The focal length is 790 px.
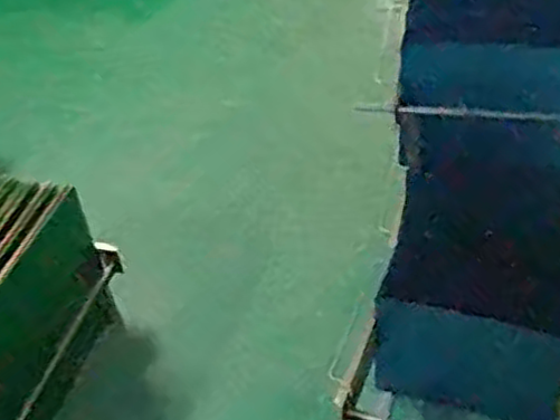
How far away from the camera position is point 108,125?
2708mm

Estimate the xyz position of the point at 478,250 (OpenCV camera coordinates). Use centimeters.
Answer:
(46.3, 9.5, 179.2)

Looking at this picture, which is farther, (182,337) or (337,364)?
(182,337)

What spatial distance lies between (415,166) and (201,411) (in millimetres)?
746

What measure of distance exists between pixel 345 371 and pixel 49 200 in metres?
0.738

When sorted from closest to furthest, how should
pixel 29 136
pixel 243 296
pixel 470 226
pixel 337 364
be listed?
pixel 337 364
pixel 470 226
pixel 243 296
pixel 29 136

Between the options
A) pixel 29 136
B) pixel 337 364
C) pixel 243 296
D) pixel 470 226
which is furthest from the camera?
pixel 29 136

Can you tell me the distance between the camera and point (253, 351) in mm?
1907

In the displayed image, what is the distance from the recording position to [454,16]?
1.776 metres

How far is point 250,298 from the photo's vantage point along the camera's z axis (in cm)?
200.2

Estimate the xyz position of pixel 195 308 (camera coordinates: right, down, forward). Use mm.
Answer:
(-207, 245, 2006)

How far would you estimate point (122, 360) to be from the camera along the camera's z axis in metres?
1.880

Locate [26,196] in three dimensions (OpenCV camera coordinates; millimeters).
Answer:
(-542, -32, 1764)

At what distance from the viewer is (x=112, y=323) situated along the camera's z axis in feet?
6.127

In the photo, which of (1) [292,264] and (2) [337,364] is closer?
(2) [337,364]

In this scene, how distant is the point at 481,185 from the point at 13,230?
1.019 meters

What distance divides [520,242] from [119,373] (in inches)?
38.33

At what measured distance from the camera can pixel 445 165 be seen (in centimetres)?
177.9

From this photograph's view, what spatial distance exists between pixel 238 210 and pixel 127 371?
1.659 ft

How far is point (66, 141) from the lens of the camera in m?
2.631

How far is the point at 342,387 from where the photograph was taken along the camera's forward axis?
63.08 inches

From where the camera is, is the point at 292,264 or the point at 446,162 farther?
the point at 292,264

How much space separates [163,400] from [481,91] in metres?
1.026
